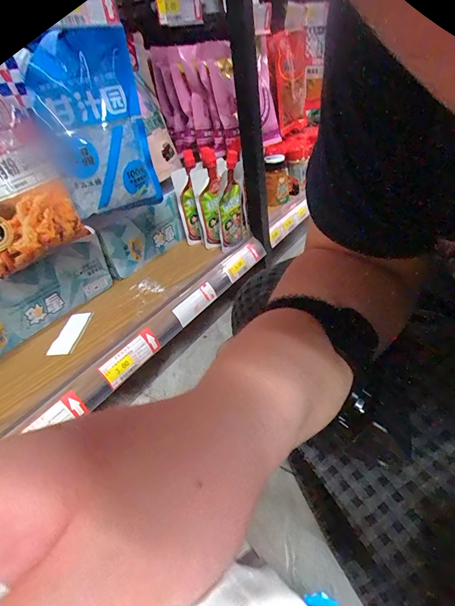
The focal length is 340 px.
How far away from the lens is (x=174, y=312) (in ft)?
1.77

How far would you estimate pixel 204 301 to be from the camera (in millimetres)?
587

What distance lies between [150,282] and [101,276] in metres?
0.08

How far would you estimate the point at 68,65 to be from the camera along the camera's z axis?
0.40m

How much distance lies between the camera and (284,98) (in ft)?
2.73

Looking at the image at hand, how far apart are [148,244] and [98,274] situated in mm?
121

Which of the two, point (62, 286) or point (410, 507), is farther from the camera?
point (62, 286)

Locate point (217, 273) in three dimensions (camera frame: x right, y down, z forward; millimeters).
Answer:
(-19, -55, 625)

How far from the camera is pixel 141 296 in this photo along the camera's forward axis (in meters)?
0.58

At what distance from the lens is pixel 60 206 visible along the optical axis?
42.3 centimetres

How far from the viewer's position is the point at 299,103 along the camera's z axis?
0.89 metres

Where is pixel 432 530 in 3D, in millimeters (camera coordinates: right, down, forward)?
(135, 150, 223)

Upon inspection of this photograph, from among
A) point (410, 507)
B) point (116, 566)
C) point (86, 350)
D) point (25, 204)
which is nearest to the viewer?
point (116, 566)

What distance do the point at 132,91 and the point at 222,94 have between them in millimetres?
229

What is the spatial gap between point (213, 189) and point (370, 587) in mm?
586

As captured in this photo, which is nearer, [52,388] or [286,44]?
[52,388]

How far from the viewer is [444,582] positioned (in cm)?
20.6

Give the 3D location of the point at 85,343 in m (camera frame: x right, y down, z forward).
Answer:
(-0.205, 0.059, 0.488)

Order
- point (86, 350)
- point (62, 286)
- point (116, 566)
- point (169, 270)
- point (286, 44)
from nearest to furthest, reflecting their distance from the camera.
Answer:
point (116, 566)
point (86, 350)
point (62, 286)
point (169, 270)
point (286, 44)

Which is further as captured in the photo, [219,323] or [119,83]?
[219,323]

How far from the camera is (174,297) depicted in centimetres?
55.9

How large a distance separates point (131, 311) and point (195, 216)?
25.5cm

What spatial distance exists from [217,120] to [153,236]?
0.842 feet
